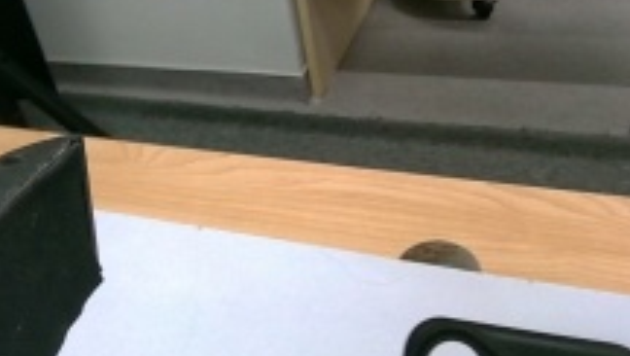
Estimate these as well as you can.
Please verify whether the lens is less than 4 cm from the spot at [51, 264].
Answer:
No.
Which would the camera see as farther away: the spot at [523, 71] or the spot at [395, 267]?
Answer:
spot at [523, 71]
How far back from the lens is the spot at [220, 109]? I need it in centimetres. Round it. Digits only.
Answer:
169
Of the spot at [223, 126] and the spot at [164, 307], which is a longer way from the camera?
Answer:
spot at [223, 126]
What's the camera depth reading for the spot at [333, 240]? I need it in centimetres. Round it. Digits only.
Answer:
41
